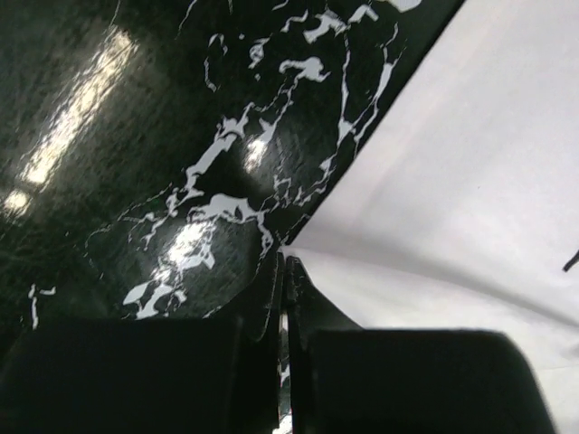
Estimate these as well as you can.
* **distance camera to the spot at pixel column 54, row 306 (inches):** 6.9
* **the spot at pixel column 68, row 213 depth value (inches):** 6.3
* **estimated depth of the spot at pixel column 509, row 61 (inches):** 7.5
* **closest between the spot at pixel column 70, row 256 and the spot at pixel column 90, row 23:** spot at pixel column 90, row 23
